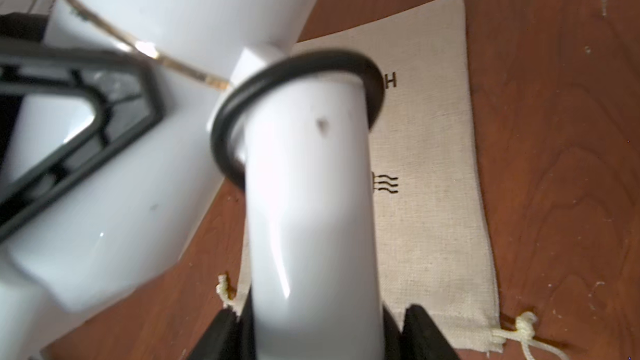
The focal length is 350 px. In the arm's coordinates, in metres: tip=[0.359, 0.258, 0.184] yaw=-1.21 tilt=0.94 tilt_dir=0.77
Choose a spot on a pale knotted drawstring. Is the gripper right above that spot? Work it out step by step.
Pale knotted drawstring: at (521, 335)
Where the gripper would land: (326, 330)
Offset right in the picture ≈ 0.041 m
Offset up in the picture ≈ -0.018 m
Picture right, in the arm's axes = (cos(yaw), sin(yaw)) = (cos(-1.21), sin(-1.21)) = (0.353, -0.936)
Picture up, in the arm's axes = (-sin(yaw), cos(yaw)) = (0.936, 0.353)
Move = offset right × picture right + offset up × picture up = 0.041 × (0.353, -0.936) + (-0.018) × (0.936, 0.353) = (-0.002, -0.045) m
Goal = tip + move = (0.359, 0.258) + (-0.002, -0.045) = (0.357, 0.213) m
Length of the move = √((-0.002)² + (-0.045)²) = 0.045 m
Lined up (within 0.02 m)? 0.045 ≥ 0.02, so no
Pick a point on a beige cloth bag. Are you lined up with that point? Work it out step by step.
Beige cloth bag: at (434, 253)
Where the gripper would land: (326, 330)
Offset right in the picture ≈ -0.006 m, after correcting for the viewing angle (in raw pixels, the point is right of the landing spot)
Offset up in the picture ≈ 0.028 m
Picture right, in the arm's axes = (cos(yaw), sin(yaw)) = (cos(-1.21), sin(-1.21)) = (0.353, -0.936)
Picture up, in the arm's axes = (-sin(yaw), cos(yaw)) = (0.936, 0.353)
Move = offset right × picture right + offset up × picture up = -0.006 × (0.353, -0.936) + 0.028 × (0.936, 0.353) = (0.024, 0.015) m
Goal = tip + move = (0.359, 0.258) + (0.024, 0.015) = (0.383, 0.273) m
Length of the move = √(0.024² + 0.015²) = 0.028 m
Lined up (within 0.02 m)? 0.028 ≥ 0.02, so no
